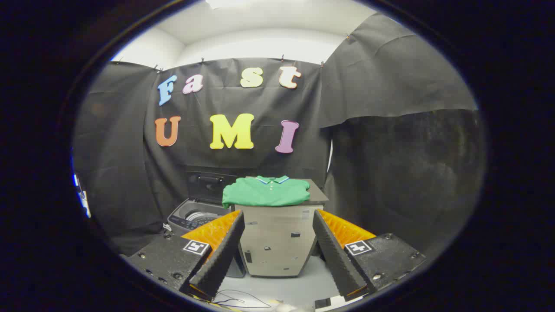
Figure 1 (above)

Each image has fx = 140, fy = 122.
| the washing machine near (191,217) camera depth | 593 mm. |
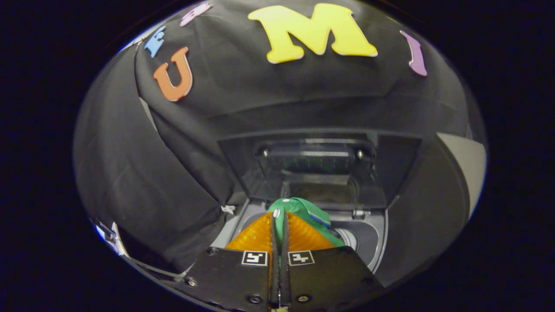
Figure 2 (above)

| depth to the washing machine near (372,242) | 174 mm. |
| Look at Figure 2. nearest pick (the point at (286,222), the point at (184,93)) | The point at (286,222). |
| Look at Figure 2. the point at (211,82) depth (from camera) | 416 mm. |
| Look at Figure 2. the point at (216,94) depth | 455 mm. |
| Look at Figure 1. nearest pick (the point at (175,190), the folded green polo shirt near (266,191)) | The folded green polo shirt near (266,191). |
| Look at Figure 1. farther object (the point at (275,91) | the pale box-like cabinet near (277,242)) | The point at (275,91). |
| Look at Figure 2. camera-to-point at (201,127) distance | 600 mm. |
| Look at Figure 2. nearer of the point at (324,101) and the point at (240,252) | The point at (240,252). |
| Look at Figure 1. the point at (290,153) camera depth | 1111 mm. |
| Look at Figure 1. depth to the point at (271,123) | 1046 mm. |
